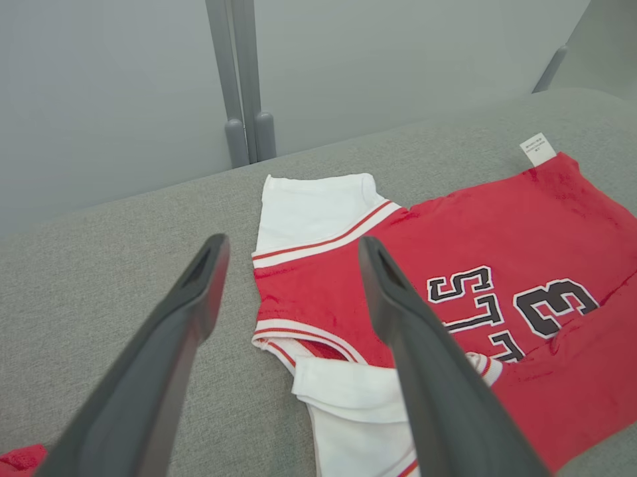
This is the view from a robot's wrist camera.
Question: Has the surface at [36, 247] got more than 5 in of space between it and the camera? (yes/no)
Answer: yes

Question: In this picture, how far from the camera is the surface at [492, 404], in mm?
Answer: Maybe 61 mm.

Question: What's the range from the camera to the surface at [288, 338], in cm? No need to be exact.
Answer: Estimated at 26 cm.

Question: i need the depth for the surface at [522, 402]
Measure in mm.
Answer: Close to 246 mm.

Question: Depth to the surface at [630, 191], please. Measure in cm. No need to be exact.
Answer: 41 cm or so.

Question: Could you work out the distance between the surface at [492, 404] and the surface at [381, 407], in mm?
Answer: Looks like 178 mm.

